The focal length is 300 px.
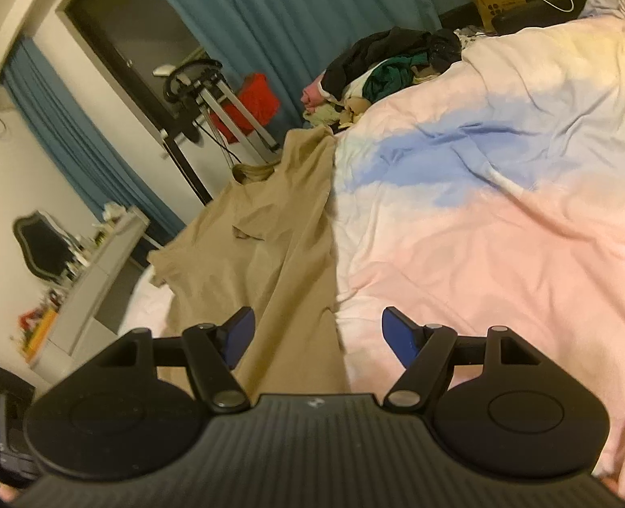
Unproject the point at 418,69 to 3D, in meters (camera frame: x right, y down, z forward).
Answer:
(0.400, -0.694, 0.930)

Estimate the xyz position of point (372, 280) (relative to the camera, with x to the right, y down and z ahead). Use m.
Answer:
(0.058, 0.026, 0.284)

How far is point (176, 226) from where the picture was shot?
1.928 metres

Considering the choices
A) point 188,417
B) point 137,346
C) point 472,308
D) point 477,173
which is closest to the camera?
point 188,417

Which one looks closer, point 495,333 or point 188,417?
point 188,417

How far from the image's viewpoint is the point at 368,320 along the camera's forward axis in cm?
25.4

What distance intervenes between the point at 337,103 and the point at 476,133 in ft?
2.923

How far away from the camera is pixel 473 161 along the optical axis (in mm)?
292

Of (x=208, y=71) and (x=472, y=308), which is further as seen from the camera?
(x=208, y=71)

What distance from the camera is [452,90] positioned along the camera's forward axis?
0.398 metres

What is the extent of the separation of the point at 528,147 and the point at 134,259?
6.892 ft

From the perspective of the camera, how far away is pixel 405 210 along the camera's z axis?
311 millimetres

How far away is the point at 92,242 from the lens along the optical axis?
1436 millimetres

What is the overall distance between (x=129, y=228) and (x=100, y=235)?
0.668 ft

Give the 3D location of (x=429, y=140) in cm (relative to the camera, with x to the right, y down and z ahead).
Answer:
(15.9, -15.3, 36.6)

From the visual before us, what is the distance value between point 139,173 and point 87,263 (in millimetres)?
739

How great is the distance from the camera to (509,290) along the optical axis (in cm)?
18.8

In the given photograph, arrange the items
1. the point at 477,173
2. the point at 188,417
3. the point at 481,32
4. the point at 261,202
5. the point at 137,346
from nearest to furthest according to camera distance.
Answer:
the point at 188,417 → the point at 137,346 → the point at 477,173 → the point at 261,202 → the point at 481,32

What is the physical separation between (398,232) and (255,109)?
1031 mm

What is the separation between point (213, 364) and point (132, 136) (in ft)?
6.820

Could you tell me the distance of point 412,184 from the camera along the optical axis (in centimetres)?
33.1

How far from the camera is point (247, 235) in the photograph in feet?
1.547

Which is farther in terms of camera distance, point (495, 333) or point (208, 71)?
point (208, 71)
